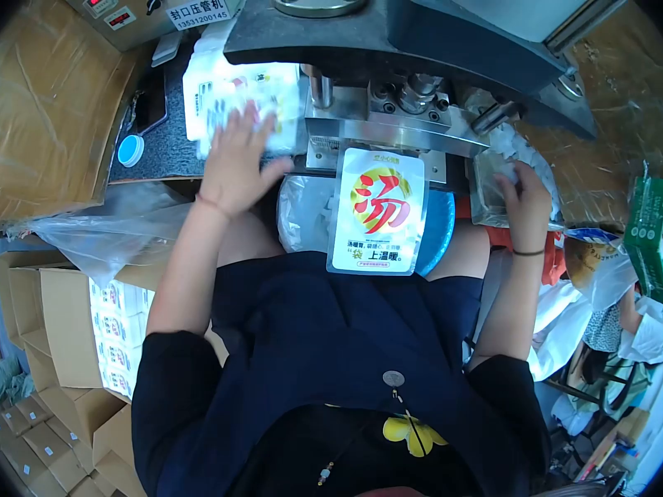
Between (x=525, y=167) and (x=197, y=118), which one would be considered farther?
(x=197, y=118)

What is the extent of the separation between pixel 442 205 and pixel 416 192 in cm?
23.8

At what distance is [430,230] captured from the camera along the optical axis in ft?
1.781

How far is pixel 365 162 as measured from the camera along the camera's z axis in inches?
12.62

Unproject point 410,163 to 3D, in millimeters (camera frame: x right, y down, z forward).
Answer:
(107, -115, 323)

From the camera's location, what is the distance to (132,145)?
13.20 inches

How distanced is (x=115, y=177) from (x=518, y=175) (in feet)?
2.311

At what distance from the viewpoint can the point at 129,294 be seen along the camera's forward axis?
26.75 inches

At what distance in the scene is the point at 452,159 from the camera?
0.498m

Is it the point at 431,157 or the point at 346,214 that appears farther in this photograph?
the point at 431,157

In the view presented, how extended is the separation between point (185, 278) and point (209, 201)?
110mm

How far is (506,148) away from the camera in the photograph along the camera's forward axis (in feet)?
1.103

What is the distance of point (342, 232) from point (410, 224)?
0.094 meters

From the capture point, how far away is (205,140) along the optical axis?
35.2cm

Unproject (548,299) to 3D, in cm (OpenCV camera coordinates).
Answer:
(70.7, 16.5, 60.0)

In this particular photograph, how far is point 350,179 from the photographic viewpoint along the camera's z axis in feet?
1.063

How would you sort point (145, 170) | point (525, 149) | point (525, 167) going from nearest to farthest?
1. point (525, 167)
2. point (525, 149)
3. point (145, 170)

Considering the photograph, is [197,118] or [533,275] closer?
[533,275]

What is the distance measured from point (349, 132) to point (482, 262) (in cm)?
45.1

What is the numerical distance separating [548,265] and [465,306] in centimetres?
33.1

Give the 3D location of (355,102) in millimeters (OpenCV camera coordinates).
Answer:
(24, -145, 224)

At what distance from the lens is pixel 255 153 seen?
343mm

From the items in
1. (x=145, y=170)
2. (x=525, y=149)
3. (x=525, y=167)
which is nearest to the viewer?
(x=525, y=167)
